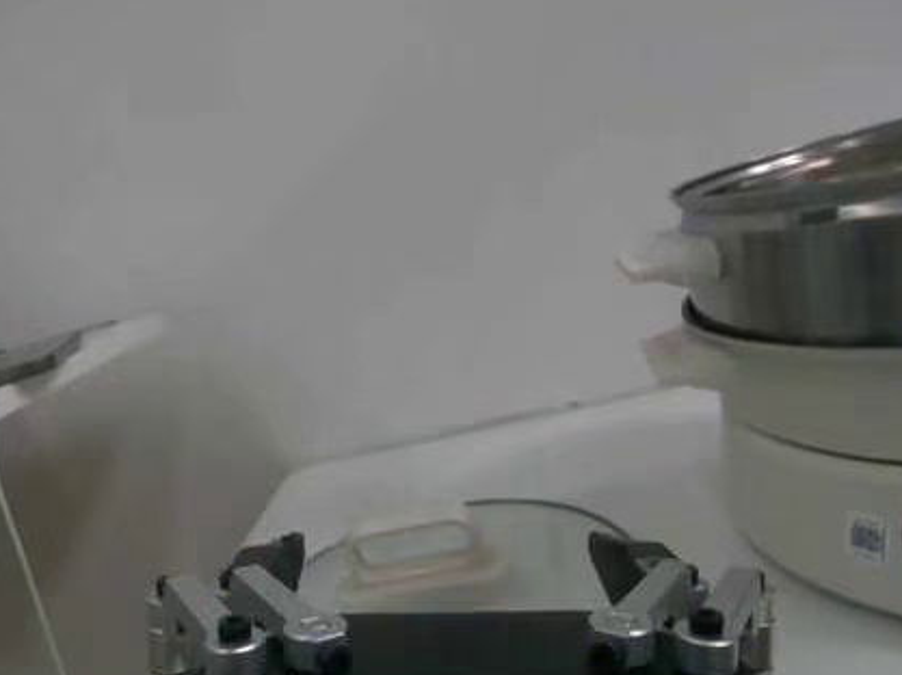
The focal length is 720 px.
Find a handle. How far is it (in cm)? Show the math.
Pixel: (680, 260)
Edges: (629, 253), (721, 264)
Apparent span = √((721 − 629)² + (264 − 253)²) = 93 px
Physical span ≈ 5.0 cm
Distance from the camera = focal length × physical span ÷ apparent span = 720 × 5.0 ÷ 93 = 38.7 cm
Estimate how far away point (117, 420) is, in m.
0.843
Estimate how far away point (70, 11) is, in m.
0.723
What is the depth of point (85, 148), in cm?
75.9
